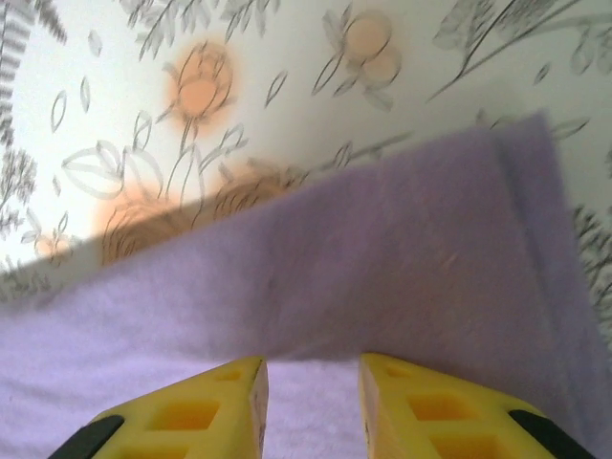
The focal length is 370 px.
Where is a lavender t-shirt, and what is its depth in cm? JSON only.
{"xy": [382, 277], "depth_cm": 8.8}
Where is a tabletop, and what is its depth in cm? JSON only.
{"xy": [144, 143], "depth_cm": 11.0}
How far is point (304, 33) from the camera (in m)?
0.088
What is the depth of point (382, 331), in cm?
9.1
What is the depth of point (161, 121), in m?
0.106
